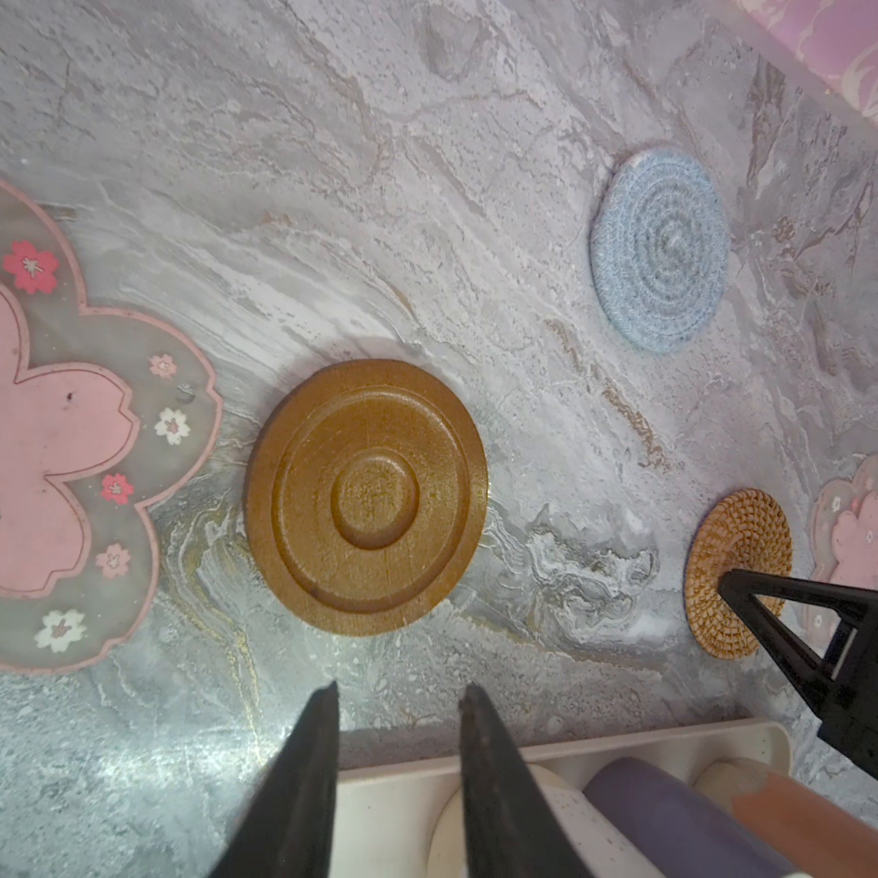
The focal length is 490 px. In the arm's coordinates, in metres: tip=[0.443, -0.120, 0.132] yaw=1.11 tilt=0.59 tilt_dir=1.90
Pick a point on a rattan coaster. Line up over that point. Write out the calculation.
Rattan coaster: at (740, 533)
Where the gripper would land: (276, 556)
Offset right in the picture ~ 0.303 m
Offset up in the picture ~ -0.027 m (as if seen from straight overhead; perspective puts the point's pixel above the landing spot)
Picture right, in the arm's axes = (cos(yaw), sin(yaw)) = (cos(1.11), sin(1.11)) = (0.445, 0.896)
Picture up, in the arm's axes = (-sin(yaw), cos(yaw)) = (-0.896, 0.445)
Move = offset right * picture right + offset up * picture up = 0.303 * (0.445, 0.896) + (-0.027) * (-0.896, 0.445) = (0.159, 0.259) m
New position = tip + move = (0.443, -0.120) + (0.159, 0.259) = (0.602, 0.139) m
Length of the move = sqrt(0.159**2 + 0.259**2) = 0.304 m
Lined up to begin with (within 0.02 m)? 0.304 >= 0.02, so no
